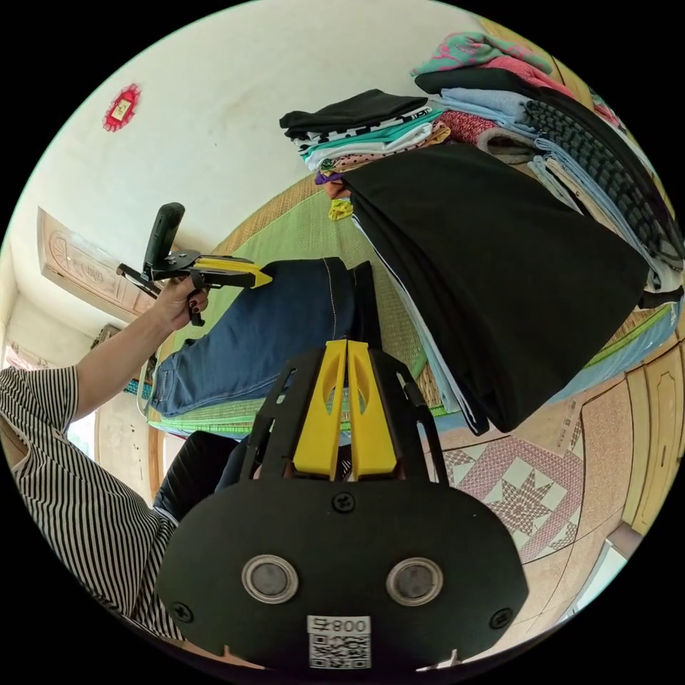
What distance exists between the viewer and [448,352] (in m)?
0.201

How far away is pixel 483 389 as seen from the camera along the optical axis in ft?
0.572

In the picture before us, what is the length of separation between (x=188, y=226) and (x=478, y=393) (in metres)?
1.775

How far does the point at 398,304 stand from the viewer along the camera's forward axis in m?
0.403

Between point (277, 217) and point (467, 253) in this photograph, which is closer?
point (467, 253)

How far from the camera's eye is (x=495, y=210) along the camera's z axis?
0.693 feet

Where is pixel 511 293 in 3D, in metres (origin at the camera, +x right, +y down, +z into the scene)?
(0.190, -0.066, 0.181)

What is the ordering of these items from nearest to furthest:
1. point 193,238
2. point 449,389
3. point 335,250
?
1. point 449,389
2. point 335,250
3. point 193,238

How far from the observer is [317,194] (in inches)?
29.79

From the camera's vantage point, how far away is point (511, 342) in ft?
0.542

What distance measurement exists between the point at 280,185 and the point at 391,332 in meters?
1.226

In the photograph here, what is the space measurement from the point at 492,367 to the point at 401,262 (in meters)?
0.164

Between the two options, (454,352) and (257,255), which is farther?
(257,255)

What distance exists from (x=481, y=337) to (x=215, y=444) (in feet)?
2.607

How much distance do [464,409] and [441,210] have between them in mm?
283

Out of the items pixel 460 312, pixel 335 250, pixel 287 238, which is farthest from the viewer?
pixel 287 238

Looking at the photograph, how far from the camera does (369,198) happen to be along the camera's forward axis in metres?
0.274

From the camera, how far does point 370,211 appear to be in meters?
0.276

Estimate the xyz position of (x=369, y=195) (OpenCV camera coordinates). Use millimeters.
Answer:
(37, -255, 274)

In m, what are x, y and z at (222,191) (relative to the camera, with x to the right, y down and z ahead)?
(-0.774, -0.982, 0.867)

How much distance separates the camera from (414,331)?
36.9 cm

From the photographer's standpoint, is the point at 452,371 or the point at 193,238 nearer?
the point at 452,371

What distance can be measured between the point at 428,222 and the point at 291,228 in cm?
69.5
